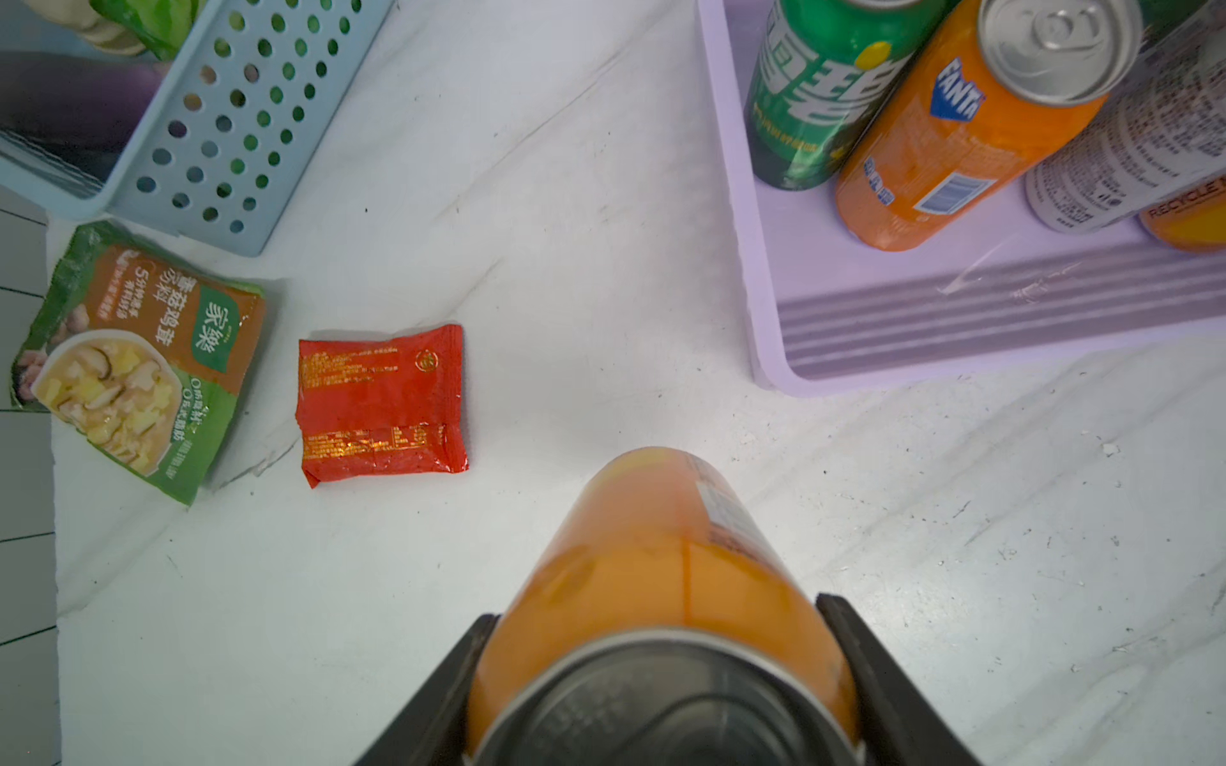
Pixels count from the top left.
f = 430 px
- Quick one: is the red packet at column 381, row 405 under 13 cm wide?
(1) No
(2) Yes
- (2) Yes
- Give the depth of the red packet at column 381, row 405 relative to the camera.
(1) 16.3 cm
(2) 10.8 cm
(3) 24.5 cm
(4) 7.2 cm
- (3) 24.5 cm
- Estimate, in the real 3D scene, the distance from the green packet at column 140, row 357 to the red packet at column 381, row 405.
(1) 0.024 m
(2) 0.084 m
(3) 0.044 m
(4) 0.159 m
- (4) 0.159 m
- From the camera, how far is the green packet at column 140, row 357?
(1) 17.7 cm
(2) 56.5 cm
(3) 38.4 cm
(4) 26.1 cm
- (4) 26.1 cm
